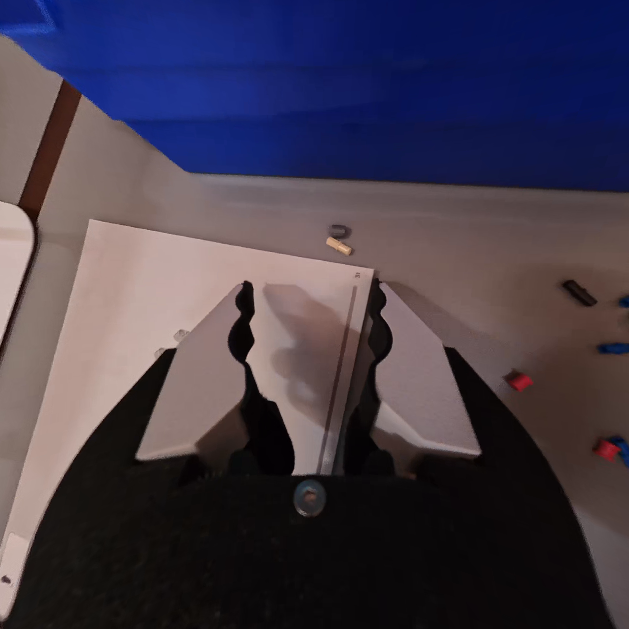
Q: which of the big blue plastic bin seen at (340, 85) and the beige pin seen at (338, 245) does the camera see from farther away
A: The beige pin.
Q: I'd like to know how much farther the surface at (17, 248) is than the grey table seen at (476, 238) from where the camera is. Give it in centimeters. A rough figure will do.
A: 4 cm.
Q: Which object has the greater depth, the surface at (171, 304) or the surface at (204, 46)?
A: The surface at (171, 304).
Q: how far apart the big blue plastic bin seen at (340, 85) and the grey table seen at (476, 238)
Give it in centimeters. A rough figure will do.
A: 11 cm.
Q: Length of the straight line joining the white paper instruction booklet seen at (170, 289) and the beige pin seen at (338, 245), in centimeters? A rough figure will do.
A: 11 cm.
